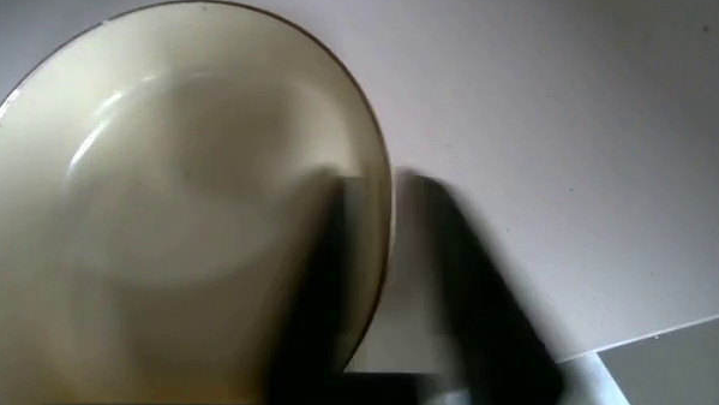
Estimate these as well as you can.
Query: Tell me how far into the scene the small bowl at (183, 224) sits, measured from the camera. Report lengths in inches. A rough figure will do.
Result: approximately 6 in
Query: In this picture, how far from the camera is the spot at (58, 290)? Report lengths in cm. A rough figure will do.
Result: approximately 15 cm
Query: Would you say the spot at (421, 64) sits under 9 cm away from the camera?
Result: nope
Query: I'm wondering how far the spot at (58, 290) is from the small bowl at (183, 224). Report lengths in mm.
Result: approximately 53 mm
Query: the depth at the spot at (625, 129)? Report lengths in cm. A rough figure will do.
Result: approximately 15 cm
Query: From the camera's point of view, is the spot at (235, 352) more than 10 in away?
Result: nope
